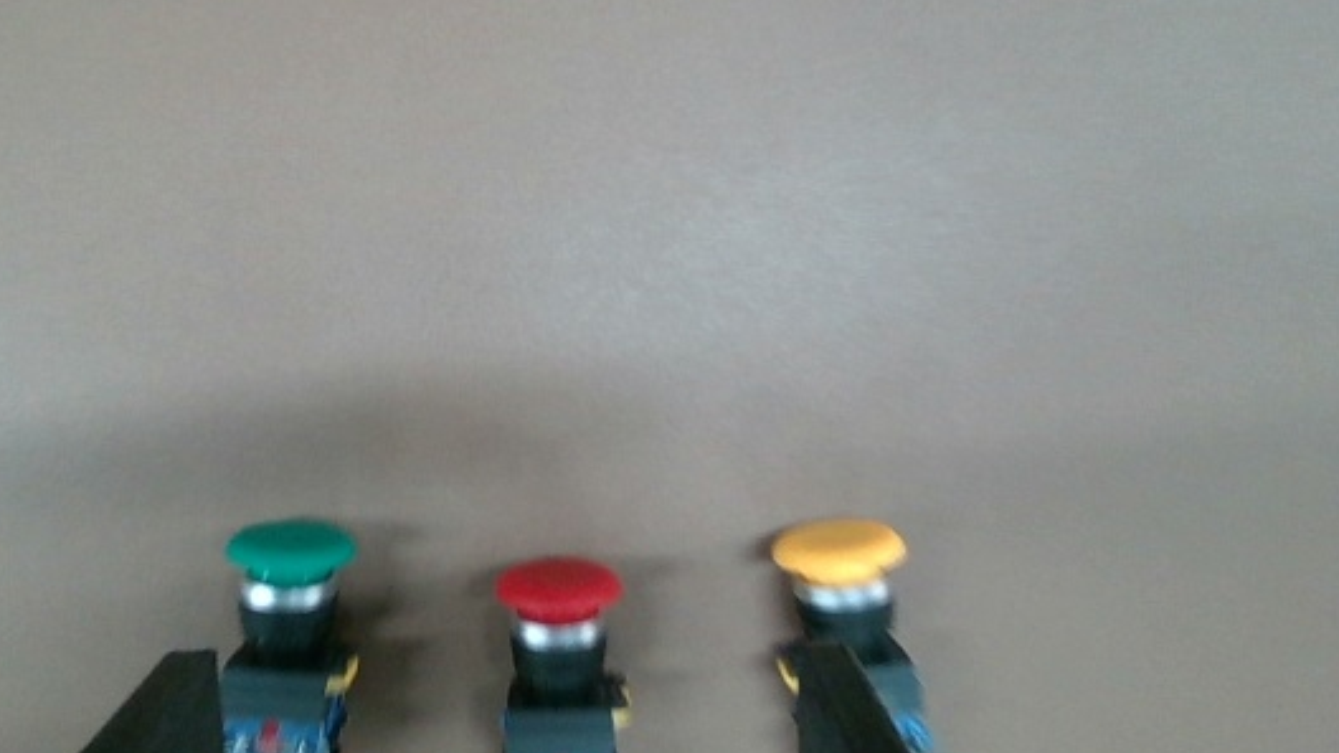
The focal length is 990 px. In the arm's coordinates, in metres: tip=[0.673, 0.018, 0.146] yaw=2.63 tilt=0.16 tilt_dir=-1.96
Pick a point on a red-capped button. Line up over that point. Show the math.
Red-capped button: pixel (554, 592)
Going straight down, the gripper lands at: (546, 512)
Gap right in the picture ≈ 0.004 m
Gap up in the picture ≈ -0.020 m
Picture right, in the arm's axes = (cos(yaw), sin(yaw)) = (cos(2.63), sin(2.63)) = (-0.872, 0.490)
Picture up, in the arm's axes = (-sin(yaw), cos(yaw)) = (-0.490, -0.872)
Move = gap right × picture right + gap up × picture up = 0.004 × (-0.872, 0.490) + (-0.020) × (-0.490, -0.872) = (0.006, 0.019) m
Goal = tip + move = (0.673, 0.018) + (0.006, 0.019) = (0.679, 0.037) m
Distance to move = √(0.006² + 0.019²) = 0.01992 m
Already lined up (within 0.02 m)? 0.01992 < 0.02, so yes
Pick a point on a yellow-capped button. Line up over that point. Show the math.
Yellow-capped button: pixel (840, 553)
Going straight down, the gripper lands at: (546, 512)
Gap right in the picture ≈ 0.089 m
Gap up in the picture ≈ -0.009 m
Picture right, in the arm's axes = (cos(yaw), sin(yaw)) = (cos(2.63), sin(2.63)) = (-0.872, 0.490)
Picture up, in the arm's axes = (-sin(yaw), cos(yaw)) = (-0.490, -0.872)
Move = gap right × picture right + gap up × picture up = 0.089 × (-0.872, 0.490) + (-0.009) × (-0.490, -0.872) = (-0.073, 0.051) m
Goal = tip + move = (0.673, 0.018) + (-0.073, 0.051) = (0.600, 0.069) m
Distance to move = √((-0.073)² + 0.051²) = 0.089 m
Already lined up (within 0.02 m)? 0.089 ≥ 0.02, so no
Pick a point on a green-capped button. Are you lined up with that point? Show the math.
Green-capped button: pixel (277, 553)
Going straight down, the gripper lands at: (546, 512)
Gap right in the picture ≈ -0.078 m
Gap up in the picture ≈ -0.007 m
Picture right, in the arm's axes = (cos(yaw), sin(yaw)) = (cos(2.63), sin(2.63)) = (-0.872, 0.490)
Picture up, in the arm's axes = (-sin(yaw), cos(yaw)) = (-0.490, -0.872)
Move = gap right × picture right + gap up × picture up = -0.078 × (-0.872, 0.490) + (-0.007) × (-0.490, -0.872) = (0.071, -0.032) m
Goal = tip + move = (0.673, 0.018) + (0.071, -0.032) = (0.744, -0.014) m
Distance to move = √(0.071² + (-0.032)²) = 0.078 m
Lined up (within 0.02 m)? 0.078 ≥ 0.02, so no
